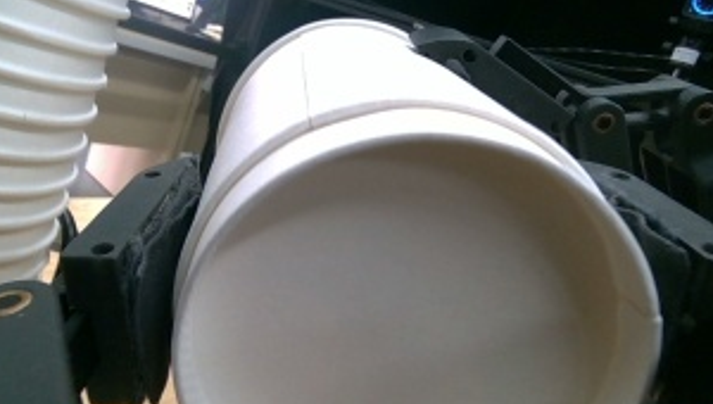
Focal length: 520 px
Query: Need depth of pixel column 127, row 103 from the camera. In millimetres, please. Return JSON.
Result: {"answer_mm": 1777}
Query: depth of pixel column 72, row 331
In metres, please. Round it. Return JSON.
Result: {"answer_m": 0.07}
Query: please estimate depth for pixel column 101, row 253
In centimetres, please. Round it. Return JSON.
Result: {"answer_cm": 7}
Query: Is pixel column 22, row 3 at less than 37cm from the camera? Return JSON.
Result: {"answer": true}
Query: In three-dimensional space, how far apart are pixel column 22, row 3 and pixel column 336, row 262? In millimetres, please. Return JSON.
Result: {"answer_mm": 149}
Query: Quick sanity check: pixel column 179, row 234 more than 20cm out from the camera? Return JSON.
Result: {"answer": false}
